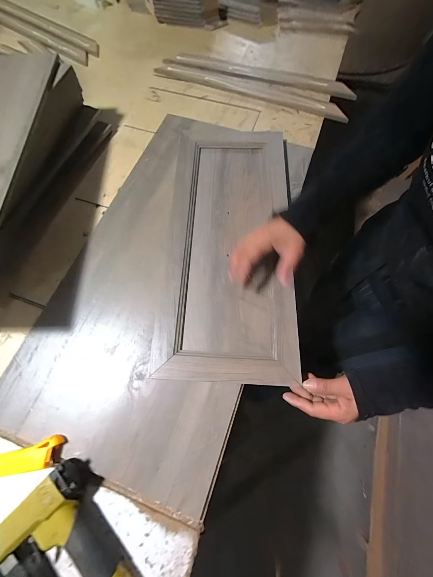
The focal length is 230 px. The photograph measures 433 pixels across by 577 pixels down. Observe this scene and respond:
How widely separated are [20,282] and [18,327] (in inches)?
3.36

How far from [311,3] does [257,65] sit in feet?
1.170

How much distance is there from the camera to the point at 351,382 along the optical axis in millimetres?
308

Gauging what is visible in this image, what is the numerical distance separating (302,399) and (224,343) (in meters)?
0.142

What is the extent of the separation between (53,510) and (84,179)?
0.573 m

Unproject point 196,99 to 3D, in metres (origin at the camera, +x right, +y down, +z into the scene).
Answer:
(-0.051, -0.494, 0.613)

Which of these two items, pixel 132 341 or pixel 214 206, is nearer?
pixel 132 341

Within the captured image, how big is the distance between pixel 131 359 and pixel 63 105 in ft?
1.761

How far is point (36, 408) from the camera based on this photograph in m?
0.358

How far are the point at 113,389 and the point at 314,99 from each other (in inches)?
31.78

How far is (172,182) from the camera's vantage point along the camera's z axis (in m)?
0.510

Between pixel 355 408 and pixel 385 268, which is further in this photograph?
pixel 385 268

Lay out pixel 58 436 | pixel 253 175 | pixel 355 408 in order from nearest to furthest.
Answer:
1. pixel 355 408
2. pixel 58 436
3. pixel 253 175

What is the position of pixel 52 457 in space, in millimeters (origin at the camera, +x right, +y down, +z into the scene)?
(-234, 243, 329)

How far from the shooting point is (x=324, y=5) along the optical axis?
753mm

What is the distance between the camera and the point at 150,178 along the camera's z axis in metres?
0.522

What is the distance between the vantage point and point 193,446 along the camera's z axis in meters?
0.336

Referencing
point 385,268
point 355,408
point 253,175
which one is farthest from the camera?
point 253,175

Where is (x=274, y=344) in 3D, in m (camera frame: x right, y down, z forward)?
(0.095, 0.091, 0.368)

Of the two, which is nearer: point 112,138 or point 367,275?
point 367,275

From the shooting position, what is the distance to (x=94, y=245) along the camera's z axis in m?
0.461

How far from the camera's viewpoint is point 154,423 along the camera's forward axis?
350 mm

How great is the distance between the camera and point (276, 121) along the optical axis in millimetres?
579
